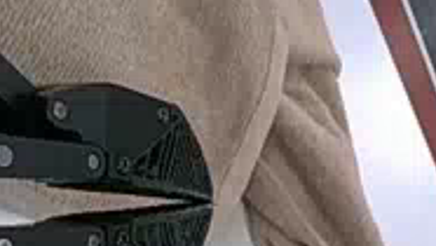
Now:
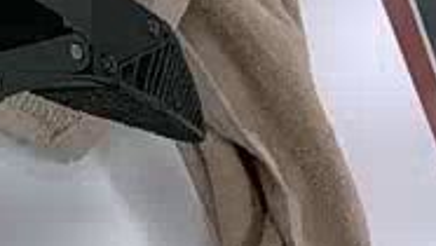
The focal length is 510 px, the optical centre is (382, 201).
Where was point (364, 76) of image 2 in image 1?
[405, 203]
